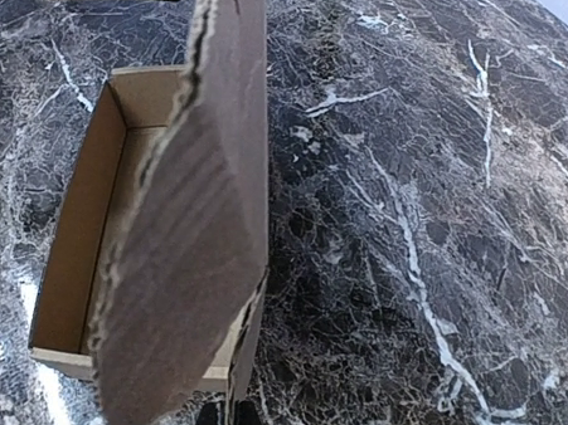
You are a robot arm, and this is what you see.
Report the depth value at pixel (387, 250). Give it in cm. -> Close to 24.6 centimeters.
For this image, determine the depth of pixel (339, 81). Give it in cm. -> Its depth is about 32.1 centimeters.
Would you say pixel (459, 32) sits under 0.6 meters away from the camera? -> yes
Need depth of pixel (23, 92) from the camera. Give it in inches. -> That's 12.4 inches.
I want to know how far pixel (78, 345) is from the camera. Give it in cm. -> Maybe 20.4 centimeters.
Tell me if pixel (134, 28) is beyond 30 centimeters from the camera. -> yes
